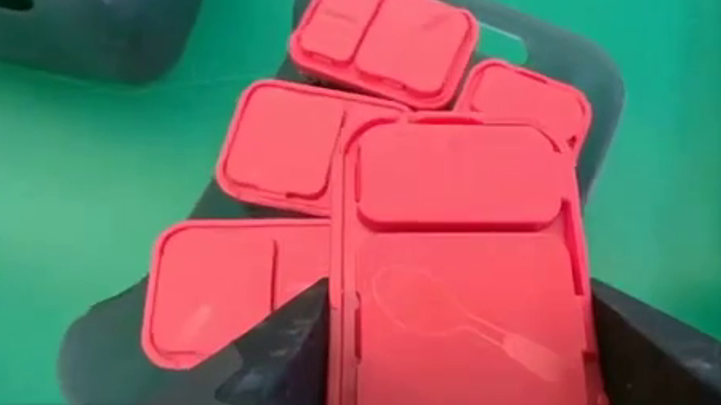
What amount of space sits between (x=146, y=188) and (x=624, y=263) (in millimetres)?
247

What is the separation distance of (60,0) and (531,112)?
200mm

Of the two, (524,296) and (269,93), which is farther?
(269,93)

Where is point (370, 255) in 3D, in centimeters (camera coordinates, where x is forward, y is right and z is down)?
(9.2, 0.2, 0.9)

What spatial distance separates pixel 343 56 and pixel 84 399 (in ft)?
0.464

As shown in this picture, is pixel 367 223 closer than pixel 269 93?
Yes

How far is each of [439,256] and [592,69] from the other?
153 mm

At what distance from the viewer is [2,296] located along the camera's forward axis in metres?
0.265

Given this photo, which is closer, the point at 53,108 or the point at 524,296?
the point at 524,296

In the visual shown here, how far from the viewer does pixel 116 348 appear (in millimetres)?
172

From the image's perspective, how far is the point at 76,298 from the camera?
26.2 centimetres

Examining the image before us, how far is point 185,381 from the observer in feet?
0.208

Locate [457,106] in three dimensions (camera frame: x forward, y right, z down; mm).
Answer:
(190, 36, -36)

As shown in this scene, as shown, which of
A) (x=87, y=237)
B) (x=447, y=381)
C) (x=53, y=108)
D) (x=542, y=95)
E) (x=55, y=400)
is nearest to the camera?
(x=447, y=381)

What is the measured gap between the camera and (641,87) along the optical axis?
28.0 centimetres

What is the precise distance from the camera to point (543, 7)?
0.302 metres

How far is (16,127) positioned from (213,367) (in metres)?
0.288

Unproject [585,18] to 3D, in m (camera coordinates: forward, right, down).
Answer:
(0.297, 0.135, -0.110)

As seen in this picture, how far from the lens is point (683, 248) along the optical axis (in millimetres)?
247

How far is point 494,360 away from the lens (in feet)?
0.276

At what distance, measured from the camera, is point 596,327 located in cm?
8.7

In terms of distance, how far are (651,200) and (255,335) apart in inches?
9.75

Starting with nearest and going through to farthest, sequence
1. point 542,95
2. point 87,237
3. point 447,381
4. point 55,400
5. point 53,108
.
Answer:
point 447,381
point 542,95
point 55,400
point 87,237
point 53,108
